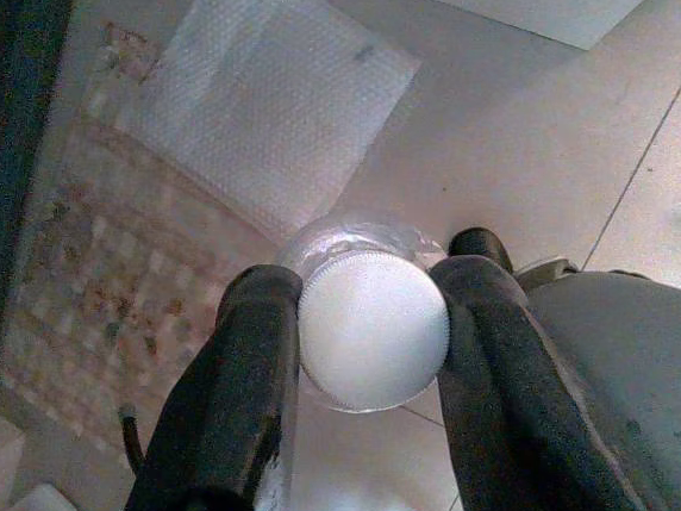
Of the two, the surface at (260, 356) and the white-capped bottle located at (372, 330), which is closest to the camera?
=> surface at (260, 356)
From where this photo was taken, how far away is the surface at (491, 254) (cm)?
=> 57.4
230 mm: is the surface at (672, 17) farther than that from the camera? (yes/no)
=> yes
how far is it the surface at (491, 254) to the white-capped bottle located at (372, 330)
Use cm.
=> 51.3
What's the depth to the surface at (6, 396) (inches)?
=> 33.1
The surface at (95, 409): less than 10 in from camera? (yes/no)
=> no
